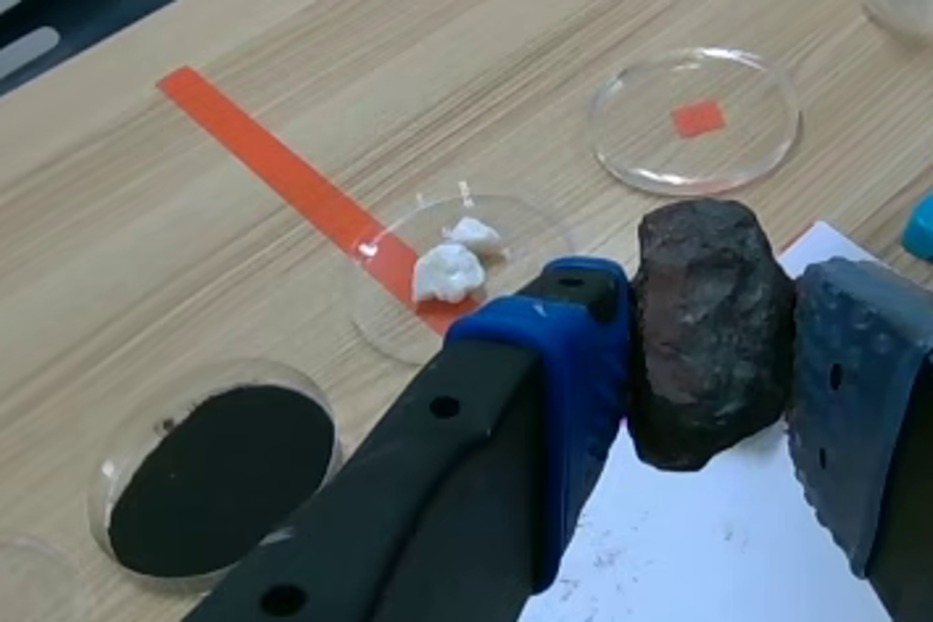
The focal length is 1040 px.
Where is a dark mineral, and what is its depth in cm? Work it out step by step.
Position in the image: (710, 291)
Edges: (711, 201), (711, 454)
Span in the image = 454 − 201 = 253 px
Actual span ≈ 3.7 cm
Distance = focal length × actual span / span in the image = 1040 × 3.7 / 253 = 15.2 cm
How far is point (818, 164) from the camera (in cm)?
42.2
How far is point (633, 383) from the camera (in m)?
0.149
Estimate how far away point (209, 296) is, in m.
0.417
